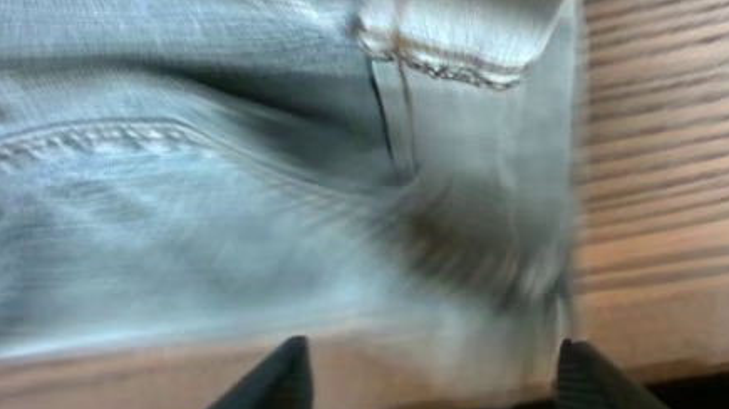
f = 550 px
Q: The gripper needs to line up with the denim at x=245, y=123; what side-to-side move does that take? Give it in millimetres.
A: With respect to the gripper tips, the lateral displacement of the denim at x=245, y=123 is 54 millimeters left.
Q: vertical gripper-frame offset to the denim at x=245, y=123? Give it in millimetres.
A: In the wrist view, the vertical jog that puts the tool tip in line with the denim at x=245, y=123 is 21 millimeters up.
Q: Is the gripper going to be short of the denim at x=245, y=123 even after moving 100 millimeters in the direction it points? Answer yes or no.
A: no
